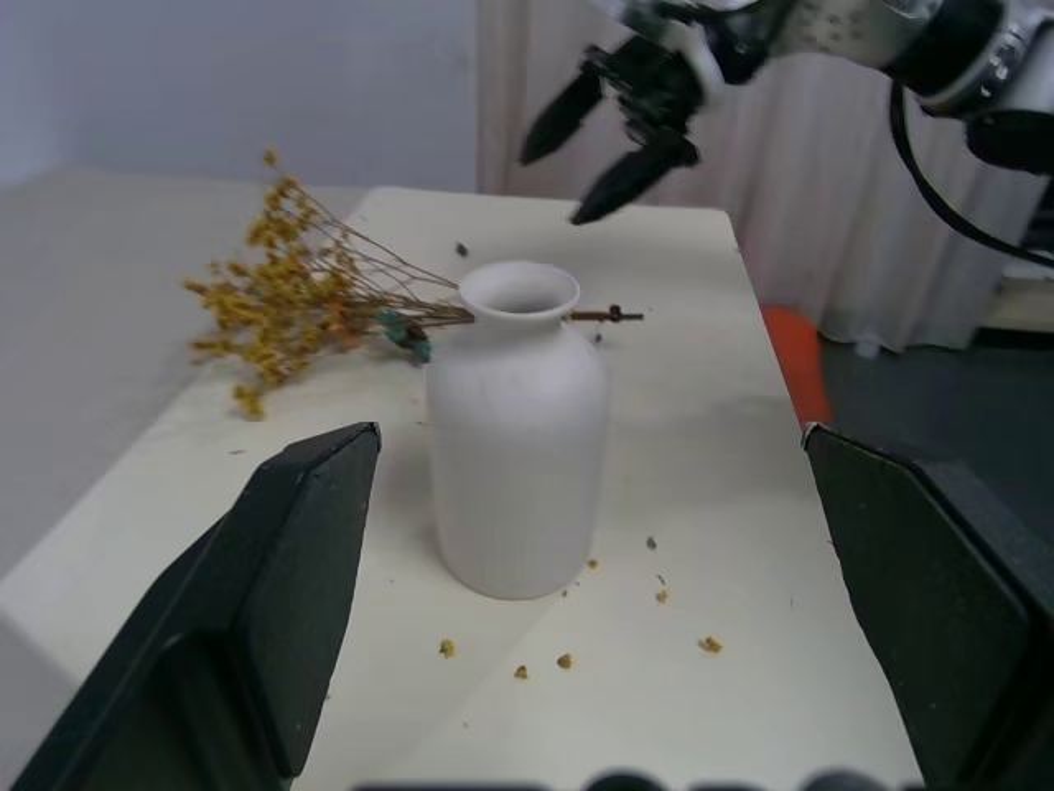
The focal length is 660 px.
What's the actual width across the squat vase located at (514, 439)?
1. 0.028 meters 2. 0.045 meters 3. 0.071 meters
3

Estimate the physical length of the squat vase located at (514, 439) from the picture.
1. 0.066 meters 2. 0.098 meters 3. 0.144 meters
3

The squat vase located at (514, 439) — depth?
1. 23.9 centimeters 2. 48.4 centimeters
1

